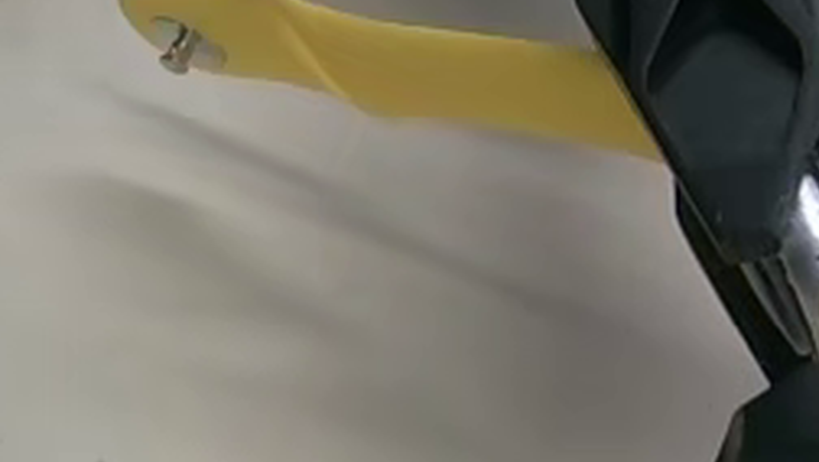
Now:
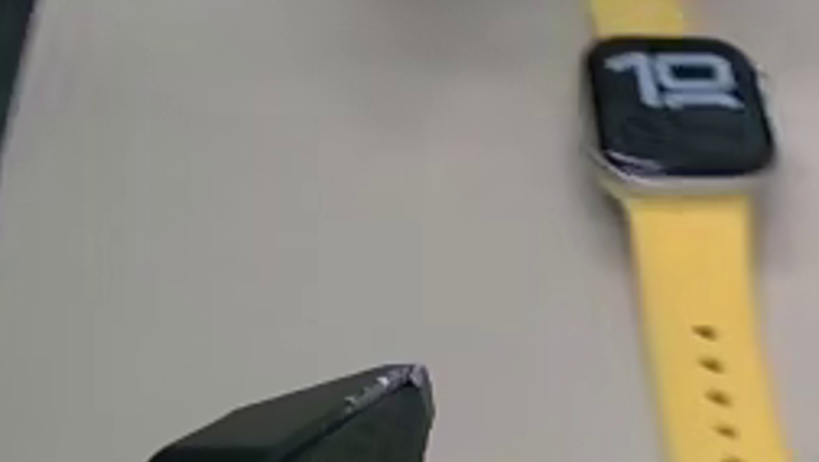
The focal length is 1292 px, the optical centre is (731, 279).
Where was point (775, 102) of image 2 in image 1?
out of view
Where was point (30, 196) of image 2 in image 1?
out of view
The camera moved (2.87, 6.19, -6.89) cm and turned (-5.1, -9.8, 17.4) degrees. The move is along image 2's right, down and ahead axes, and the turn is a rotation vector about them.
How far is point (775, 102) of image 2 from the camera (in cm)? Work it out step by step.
Match in image 1: out of view, so can't triangulate
Depth ~ 26.4 cm
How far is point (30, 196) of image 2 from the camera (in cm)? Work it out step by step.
Match in image 1: out of view, so can't triangulate
Depth ~ 21.3 cm
